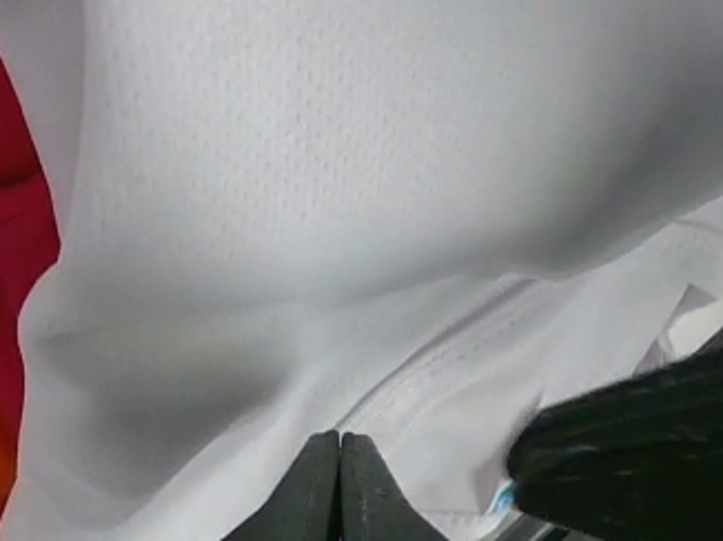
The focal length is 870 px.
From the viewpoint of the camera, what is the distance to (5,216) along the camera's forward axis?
129 mm

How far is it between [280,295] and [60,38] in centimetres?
4.4

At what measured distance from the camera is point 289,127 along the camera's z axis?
4.24 inches

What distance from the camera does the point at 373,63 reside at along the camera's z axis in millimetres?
111

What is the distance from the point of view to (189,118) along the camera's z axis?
3.95 inches

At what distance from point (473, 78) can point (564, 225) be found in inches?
1.61

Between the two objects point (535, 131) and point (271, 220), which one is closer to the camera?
point (271, 220)

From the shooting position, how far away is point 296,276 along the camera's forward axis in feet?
0.400

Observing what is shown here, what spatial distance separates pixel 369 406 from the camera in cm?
17.5

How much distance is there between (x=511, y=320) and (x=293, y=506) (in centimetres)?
9.8

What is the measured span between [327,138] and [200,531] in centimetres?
9.2

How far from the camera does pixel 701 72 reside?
0.500ft

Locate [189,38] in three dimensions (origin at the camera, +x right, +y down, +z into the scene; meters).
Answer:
(-0.019, -0.025, 0.097)

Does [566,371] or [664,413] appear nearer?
[664,413]

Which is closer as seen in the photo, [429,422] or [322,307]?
[322,307]

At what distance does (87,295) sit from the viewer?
0.115 meters

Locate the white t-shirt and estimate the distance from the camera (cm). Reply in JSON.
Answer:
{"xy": [473, 92], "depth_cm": 12.3}

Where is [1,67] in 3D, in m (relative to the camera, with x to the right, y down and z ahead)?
(-0.051, -0.029, 0.125)
